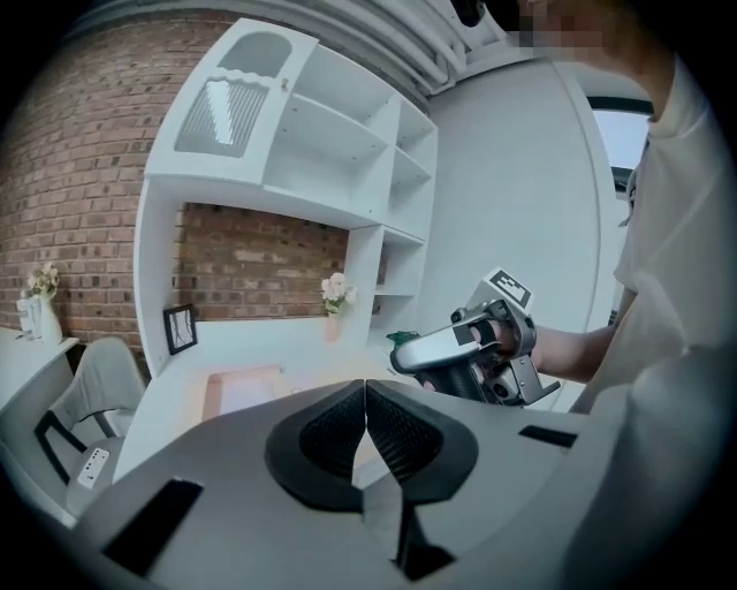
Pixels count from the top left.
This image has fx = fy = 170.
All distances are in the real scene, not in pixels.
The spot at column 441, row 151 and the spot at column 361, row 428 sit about 1.533 metres from each other.
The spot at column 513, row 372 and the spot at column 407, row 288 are 0.748 metres apart.
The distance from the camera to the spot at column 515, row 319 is 0.137 metres.
